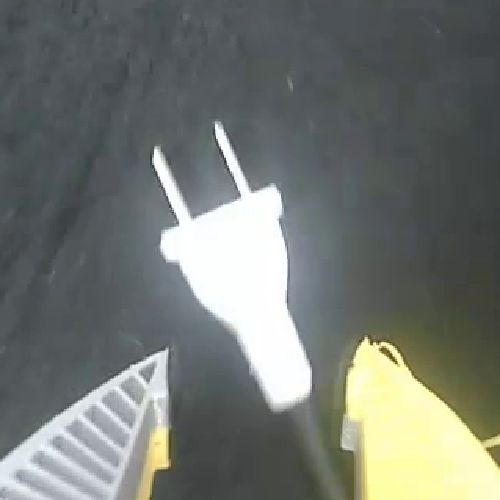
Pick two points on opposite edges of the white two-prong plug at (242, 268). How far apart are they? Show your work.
Real span ≈ 2.0 cm
Edges: (186, 278), (288, 260)
Span in pixels = √((288 - 186)² + (278 - 260)²) = 104 px
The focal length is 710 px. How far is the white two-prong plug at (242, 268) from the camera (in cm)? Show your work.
Depth = focal length × real span / span in pixels = 710 × 2.0 / 104 = 13.7 cm
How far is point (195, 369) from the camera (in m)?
0.136
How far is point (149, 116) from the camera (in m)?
0.132
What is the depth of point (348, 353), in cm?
14.0
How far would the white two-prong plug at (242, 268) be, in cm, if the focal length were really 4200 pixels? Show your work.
Depth = focal length × real span / span in pixels = 4200 × 2.0 / 104 = 80.8 cm
